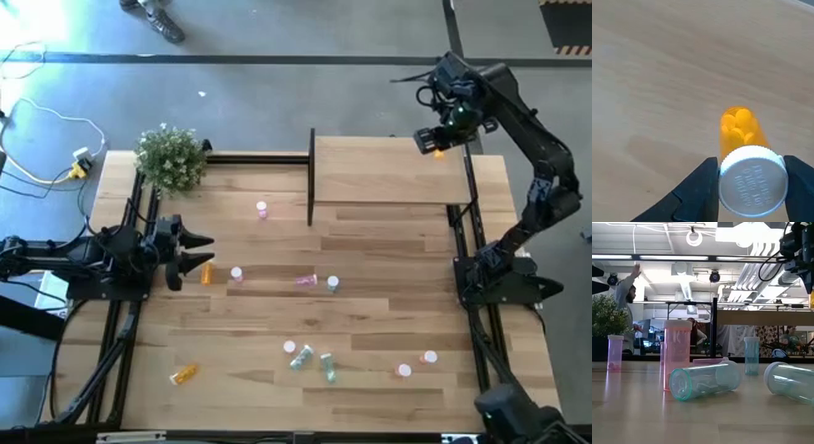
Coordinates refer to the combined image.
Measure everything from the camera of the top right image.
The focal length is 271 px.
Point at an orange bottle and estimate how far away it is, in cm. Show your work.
Pixel: (739, 128)
Opposite edges: (720, 134), (759, 124)
Span in pixels = √((759 − 720)² + (134 − 124)²) = 40 px
True span ≈ 2.3 cm
Distance from the camera = focal length × true span / span in pixels = 271 × 2.3 / 40 = 15.6 cm
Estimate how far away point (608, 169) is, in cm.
18.7
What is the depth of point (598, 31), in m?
0.17
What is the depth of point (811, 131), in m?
0.20
